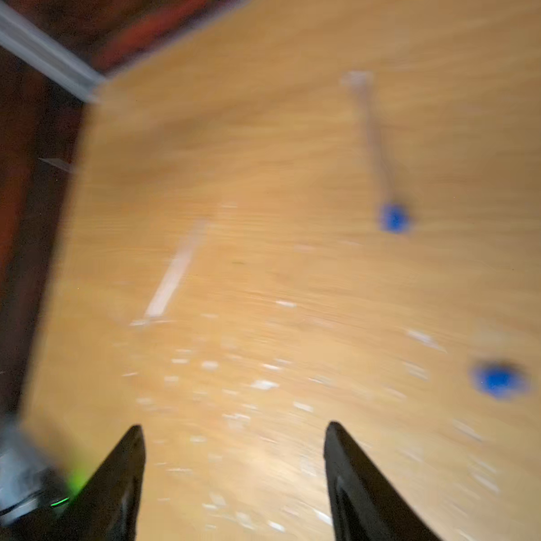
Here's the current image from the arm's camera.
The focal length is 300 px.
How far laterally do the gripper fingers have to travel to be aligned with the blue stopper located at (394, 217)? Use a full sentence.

To line the gripper up with the blue stopper located at (394, 217), it needs to move 13.8 cm right.

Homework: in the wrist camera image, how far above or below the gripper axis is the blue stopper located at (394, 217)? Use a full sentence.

In the eye-in-hand camera, the up/down gap between the gripper's aim and the blue stopper located at (394, 217) is 1.0 cm up.

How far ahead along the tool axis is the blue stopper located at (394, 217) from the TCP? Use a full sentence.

The forward distance from the fingertips along the gripper's pointing direction to the blue stopper located at (394, 217) is 18.5 cm.

